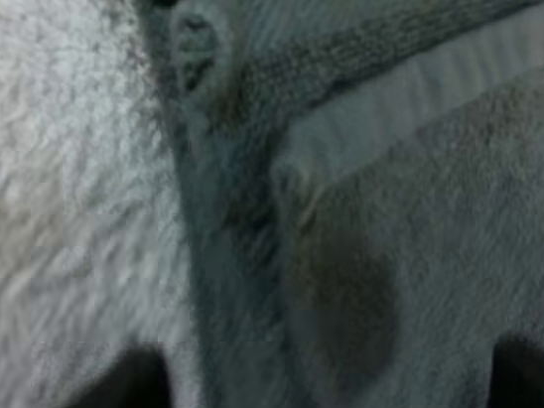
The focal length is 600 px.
<question>I'd like to know the distance between point <183, 252> and point <37, 199>. (in cm) Tell me briefly.</question>
<answer>Close to 3.0 cm.</answer>
<question>Compute the depth of point <90, 238> in camera coordinates. (in cm) Tell me briefly.</question>
<answer>I'd say 10.3 cm.</answer>
<question>What's the distance to point <2, 115> from the camera position, in cm? Tell me briefly.</question>
<answer>About 9.1 cm.</answer>
<question>Is it the case that point <37, 199> is closer to the camera than point <183, 252>?</question>
<answer>yes</answer>
